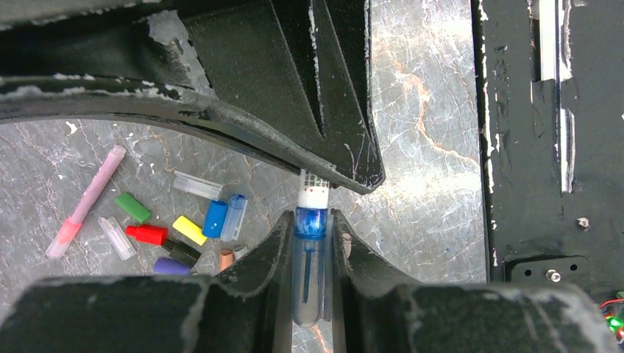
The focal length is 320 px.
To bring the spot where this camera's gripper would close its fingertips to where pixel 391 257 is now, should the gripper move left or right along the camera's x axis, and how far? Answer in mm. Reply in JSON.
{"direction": "right", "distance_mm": 70}

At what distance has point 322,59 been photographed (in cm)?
10.1

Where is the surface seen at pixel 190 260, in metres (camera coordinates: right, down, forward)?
(-0.113, 0.074, 0.282)

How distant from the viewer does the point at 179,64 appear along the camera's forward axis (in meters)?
0.064

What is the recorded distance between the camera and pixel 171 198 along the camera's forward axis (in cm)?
28.3

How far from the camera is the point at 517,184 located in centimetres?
27.6

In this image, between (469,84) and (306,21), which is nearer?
(306,21)

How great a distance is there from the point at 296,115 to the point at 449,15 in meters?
0.229

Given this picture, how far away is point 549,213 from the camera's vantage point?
0.912 feet

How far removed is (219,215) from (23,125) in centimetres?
18.9

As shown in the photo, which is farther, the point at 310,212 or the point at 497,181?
the point at 497,181

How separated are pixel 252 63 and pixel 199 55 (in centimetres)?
1.4

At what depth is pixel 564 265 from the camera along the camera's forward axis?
0.918 ft

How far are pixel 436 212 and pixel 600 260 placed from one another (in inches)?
6.04

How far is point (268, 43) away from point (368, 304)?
73 millimetres

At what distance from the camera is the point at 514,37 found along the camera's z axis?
0.260m

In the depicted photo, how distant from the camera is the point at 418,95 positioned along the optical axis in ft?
0.877

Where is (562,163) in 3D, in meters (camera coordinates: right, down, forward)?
(0.212, -0.012, 0.271)

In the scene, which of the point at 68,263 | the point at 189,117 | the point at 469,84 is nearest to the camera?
the point at 189,117

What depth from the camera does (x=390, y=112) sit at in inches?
10.61

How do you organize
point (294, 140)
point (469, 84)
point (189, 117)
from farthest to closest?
point (469, 84) → point (294, 140) → point (189, 117)

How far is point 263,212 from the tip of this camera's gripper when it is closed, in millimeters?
142

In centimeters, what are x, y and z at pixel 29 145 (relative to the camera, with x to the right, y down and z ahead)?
(-25.3, -2.8, 27.7)

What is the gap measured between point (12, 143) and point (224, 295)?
35.2 centimetres

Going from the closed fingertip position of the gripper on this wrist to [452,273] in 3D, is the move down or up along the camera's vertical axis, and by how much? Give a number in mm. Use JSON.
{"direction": "down", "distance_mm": 69}

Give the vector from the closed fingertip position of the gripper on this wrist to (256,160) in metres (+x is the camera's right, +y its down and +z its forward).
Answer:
(-0.051, -0.033, 0.128)

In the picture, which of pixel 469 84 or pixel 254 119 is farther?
pixel 469 84
